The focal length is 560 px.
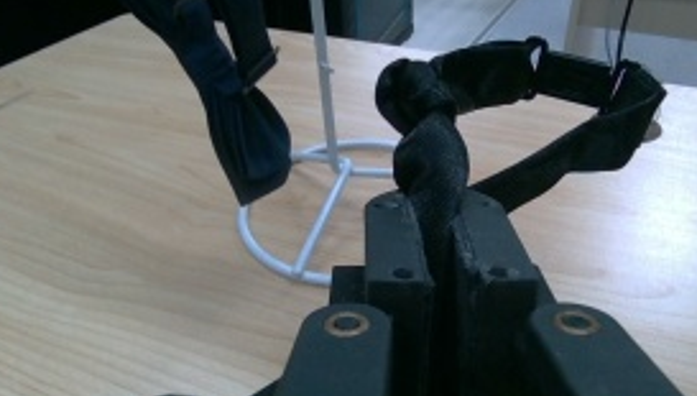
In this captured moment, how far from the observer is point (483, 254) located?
0.265ft

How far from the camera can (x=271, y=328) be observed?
0.263m

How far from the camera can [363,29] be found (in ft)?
5.770

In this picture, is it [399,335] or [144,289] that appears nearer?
[399,335]

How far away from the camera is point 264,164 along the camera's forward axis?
234 mm

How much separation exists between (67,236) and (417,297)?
0.307m

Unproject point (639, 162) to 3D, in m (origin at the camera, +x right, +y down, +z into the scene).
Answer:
(0.191, -0.023, 0.352)

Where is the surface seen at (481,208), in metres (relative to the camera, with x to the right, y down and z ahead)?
(0.023, 0.002, 0.096)

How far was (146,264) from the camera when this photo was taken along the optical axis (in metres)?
0.306

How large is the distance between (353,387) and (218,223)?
0.280 metres

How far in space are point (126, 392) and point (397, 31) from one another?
76.76 inches

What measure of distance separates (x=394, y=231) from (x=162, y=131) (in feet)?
1.206

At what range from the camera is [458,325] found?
0.082m

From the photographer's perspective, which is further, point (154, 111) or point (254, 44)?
point (154, 111)

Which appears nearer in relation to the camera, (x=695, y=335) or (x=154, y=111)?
(x=695, y=335)

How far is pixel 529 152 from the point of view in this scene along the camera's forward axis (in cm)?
37.0

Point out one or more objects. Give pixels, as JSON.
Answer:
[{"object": "black bow tie", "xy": [445, 139]}]

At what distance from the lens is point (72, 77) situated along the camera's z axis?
0.515 m
